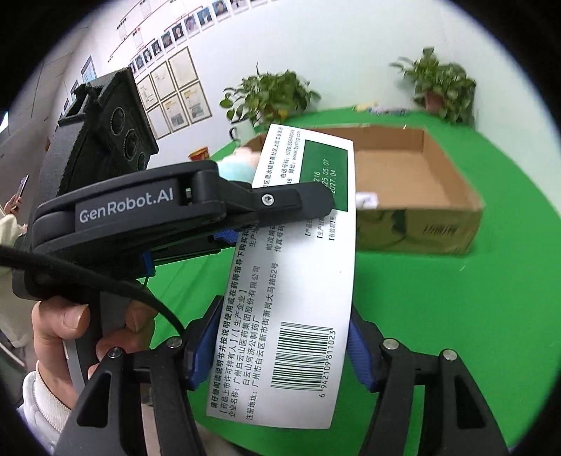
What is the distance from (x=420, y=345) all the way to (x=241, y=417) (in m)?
0.182

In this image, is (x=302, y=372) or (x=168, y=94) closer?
(x=302, y=372)

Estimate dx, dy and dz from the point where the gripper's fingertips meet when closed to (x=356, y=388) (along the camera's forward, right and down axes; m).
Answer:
(0.028, 0.067, 0.097)

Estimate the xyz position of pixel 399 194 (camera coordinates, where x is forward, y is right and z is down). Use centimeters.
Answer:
(33.4, 20.5, -8.6)

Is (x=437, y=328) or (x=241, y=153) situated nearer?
(x=437, y=328)

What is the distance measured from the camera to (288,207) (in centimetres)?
9.6

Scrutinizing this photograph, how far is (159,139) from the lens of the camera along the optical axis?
1650 mm

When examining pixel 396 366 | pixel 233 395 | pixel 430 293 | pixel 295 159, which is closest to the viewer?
pixel 396 366

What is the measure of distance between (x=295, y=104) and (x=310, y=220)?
1.041 m

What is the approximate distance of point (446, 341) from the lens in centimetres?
15.6

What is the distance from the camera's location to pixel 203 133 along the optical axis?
1.492 m

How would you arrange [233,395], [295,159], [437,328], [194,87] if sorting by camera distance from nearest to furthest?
[233,395] → [295,159] → [437,328] → [194,87]

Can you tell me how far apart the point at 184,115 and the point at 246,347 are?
188.5 centimetres

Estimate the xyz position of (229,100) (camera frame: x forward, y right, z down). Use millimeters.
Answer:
(915, -275, -736)

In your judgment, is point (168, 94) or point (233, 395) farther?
point (168, 94)

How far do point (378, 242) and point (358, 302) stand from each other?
8.2cm

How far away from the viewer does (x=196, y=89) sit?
1223 millimetres

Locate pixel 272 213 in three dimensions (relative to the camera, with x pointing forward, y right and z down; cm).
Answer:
(9.6, -0.4, -1.3)

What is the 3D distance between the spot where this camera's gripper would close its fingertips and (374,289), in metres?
0.147

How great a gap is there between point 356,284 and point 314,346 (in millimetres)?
163

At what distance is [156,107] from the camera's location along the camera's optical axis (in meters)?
1.403

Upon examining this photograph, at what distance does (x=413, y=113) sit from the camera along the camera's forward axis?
0.799 m

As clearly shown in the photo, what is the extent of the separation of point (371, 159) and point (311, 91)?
3.013 feet

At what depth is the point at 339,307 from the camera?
102 millimetres

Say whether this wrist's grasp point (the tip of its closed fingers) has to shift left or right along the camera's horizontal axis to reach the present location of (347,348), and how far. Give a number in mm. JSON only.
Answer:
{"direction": "right", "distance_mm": 32}

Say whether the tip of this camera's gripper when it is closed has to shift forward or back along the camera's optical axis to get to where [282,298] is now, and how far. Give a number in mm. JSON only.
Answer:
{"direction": "back", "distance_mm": 29}

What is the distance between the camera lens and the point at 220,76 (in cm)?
111.1
